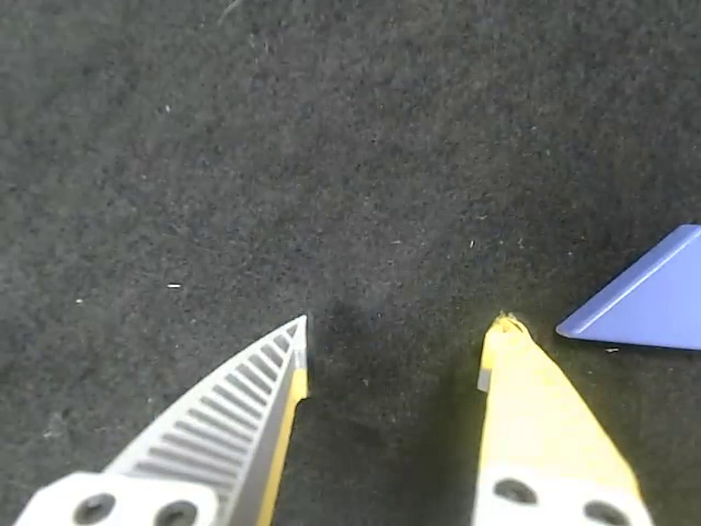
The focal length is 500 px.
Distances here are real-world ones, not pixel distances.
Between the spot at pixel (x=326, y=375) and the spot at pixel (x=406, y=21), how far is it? 9.5 cm
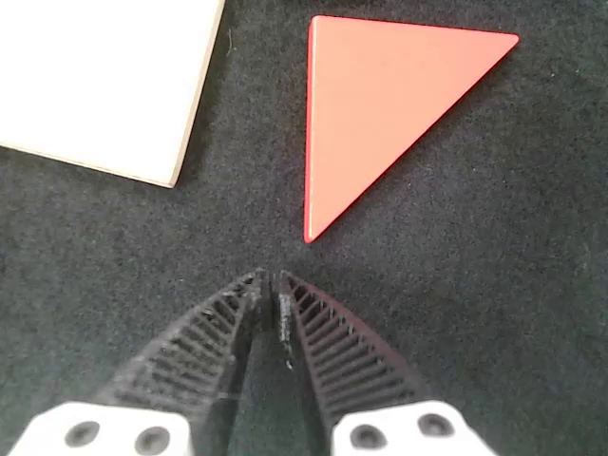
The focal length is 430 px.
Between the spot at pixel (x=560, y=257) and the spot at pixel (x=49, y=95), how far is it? 16.7 cm
